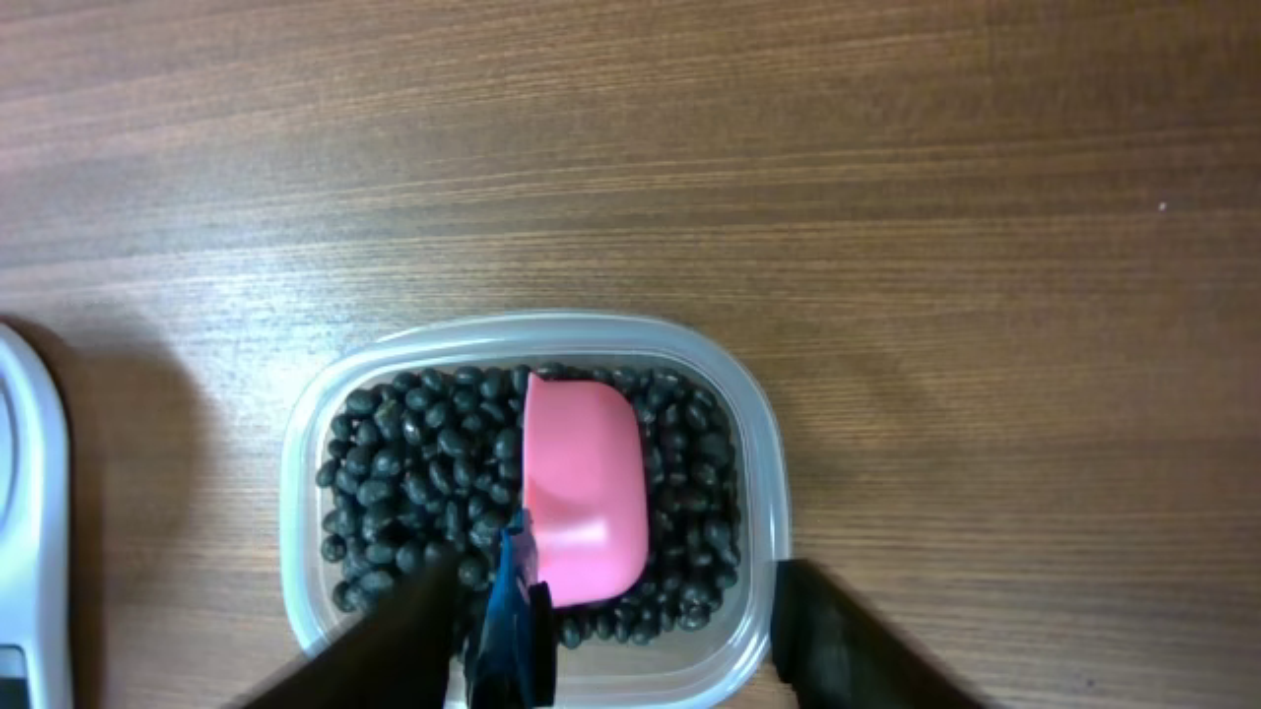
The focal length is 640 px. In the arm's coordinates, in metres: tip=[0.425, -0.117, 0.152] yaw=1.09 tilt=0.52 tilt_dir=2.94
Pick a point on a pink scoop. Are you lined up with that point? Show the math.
Pink scoop: at (584, 455)
Spot straight below the gripper: (683, 482)
Gap right in the image: about -0.027 m
Gap up in the image: about 0.011 m
Image right, in the arm's axes = (cos(yaw), sin(yaw)) = (cos(1.09), sin(1.09)) = (0.462, 0.887)
Image up, in the arm's axes = (-sin(yaw), cos(yaw)) = (-0.887, 0.462)
Move = gap right * image right + gap up * image up = -0.027 * (0.462, 0.887) + 0.011 * (-0.887, 0.462) = (-0.022, -0.019) m
Goal = tip + move = (0.425, -0.117) + (-0.022, -0.019) = (0.403, -0.136) m
Length of the move = sqrt((-0.022)^2 + (-0.019)^2) = 0.029 m
Lined up (within 0.02 m)? 0.029 >= 0.02, so no
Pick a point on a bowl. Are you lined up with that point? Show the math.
Bowl: at (676, 672)
Spot straight below the gripper: (683, 482)
Gap right in the image: about 0.000 m
Gap up in the image: about -0.053 m
Image right, in the arm's axes = (cos(yaw), sin(yaw)) = (cos(1.09), sin(1.09)) = (0.462, 0.887)
Image up, in the arm's axes = (-sin(yaw), cos(yaw)) = (-0.887, 0.462)
Move = gap right * image right + gap up * image up = 0.000 * (0.462, 0.887) + (-0.053) * (-0.887, 0.462) = (0.047, -0.024) m
Goal = tip + move = (0.425, -0.117) + (0.047, -0.024) = (0.472, -0.141) m
Length of the move = sqrt(0.047^2 + (-0.024)^2) = 0.053 m
Lined up (within 0.02 m)? 0.053 >= 0.02, so no
